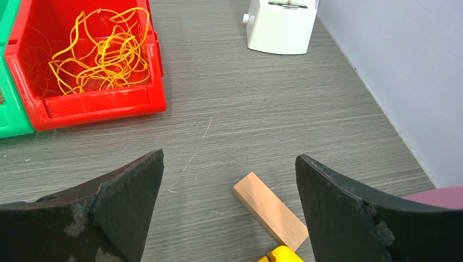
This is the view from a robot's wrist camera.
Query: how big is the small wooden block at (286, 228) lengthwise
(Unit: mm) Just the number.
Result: 74
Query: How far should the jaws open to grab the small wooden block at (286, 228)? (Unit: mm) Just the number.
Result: 27
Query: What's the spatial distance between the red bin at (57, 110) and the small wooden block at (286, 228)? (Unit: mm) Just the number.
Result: 234
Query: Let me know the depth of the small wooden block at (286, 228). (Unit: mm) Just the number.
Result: 203
